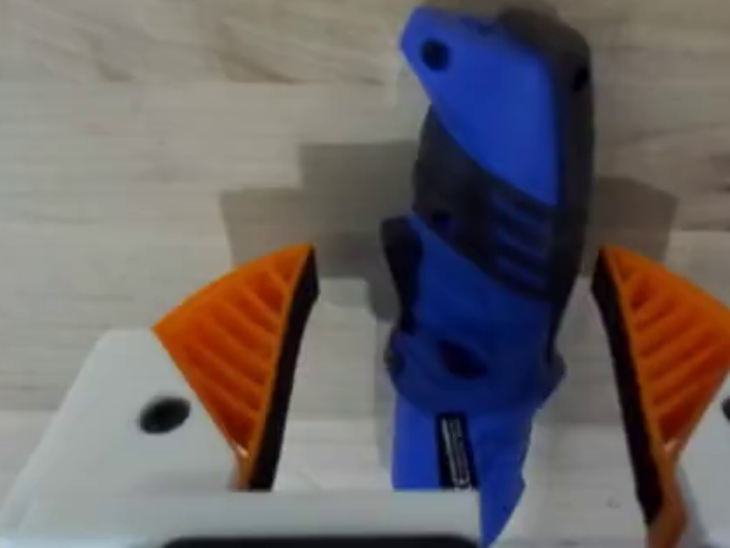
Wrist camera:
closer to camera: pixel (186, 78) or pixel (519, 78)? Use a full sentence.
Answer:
Between pixel (186, 78) and pixel (519, 78), the one that comes first in depth is pixel (519, 78).
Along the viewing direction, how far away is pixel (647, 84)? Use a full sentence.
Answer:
The camera is separated from pixel (647, 84) by 17.9 cm.
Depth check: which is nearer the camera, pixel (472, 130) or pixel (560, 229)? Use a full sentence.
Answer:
Between pixel (472, 130) and pixel (560, 229), the one that comes first in depth is pixel (472, 130).
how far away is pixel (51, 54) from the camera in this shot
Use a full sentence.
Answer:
The picture puts pixel (51, 54) at a depth of 19.9 cm.
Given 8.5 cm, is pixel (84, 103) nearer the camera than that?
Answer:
No
